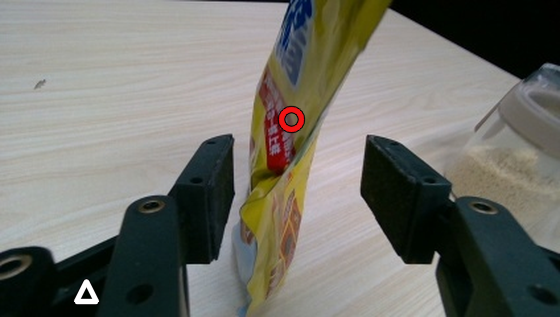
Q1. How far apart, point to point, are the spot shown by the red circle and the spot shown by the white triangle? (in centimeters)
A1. That's roughly 6.2 cm.

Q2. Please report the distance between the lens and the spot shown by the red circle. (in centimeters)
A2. It's about 8.0 cm away.

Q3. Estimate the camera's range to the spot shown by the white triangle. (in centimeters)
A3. Close to 6.1 cm.

